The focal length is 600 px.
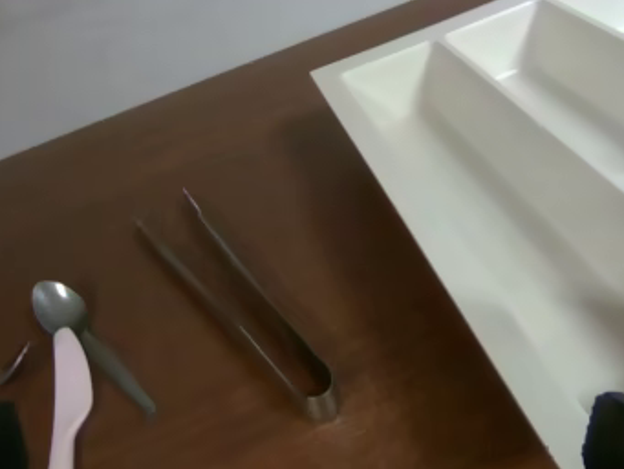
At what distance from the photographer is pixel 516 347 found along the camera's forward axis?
0.727ft

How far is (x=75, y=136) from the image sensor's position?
592 millimetres

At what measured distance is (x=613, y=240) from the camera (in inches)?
10.82

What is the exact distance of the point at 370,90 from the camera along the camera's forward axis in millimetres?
428

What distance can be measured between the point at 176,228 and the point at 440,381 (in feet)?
0.74

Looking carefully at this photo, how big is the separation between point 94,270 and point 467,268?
270mm

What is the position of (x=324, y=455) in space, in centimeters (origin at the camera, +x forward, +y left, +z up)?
(26.4, -0.6, -9.7)

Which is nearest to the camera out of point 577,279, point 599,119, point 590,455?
point 590,455

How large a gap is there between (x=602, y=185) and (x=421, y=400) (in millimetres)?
129

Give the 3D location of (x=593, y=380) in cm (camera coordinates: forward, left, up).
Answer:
(25.3, -11.9, -6.2)

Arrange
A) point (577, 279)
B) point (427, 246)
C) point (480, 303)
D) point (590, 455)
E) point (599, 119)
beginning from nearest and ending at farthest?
point (590, 455), point (480, 303), point (427, 246), point (577, 279), point (599, 119)

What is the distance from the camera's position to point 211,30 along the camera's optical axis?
58.3cm

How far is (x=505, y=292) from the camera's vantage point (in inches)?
11.83

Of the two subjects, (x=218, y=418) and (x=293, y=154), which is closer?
(x=218, y=418)

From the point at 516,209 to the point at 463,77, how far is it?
103 mm

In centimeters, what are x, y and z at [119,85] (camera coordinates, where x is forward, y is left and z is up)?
(59.3, 19.4, 15.1)

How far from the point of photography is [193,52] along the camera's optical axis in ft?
1.94

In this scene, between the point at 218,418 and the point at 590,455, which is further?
the point at 218,418

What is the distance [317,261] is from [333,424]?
109 millimetres

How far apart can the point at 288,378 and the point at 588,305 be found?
14.7cm

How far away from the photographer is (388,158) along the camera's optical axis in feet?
1.08

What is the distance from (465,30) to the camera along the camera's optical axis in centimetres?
42.2

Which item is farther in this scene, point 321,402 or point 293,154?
point 293,154
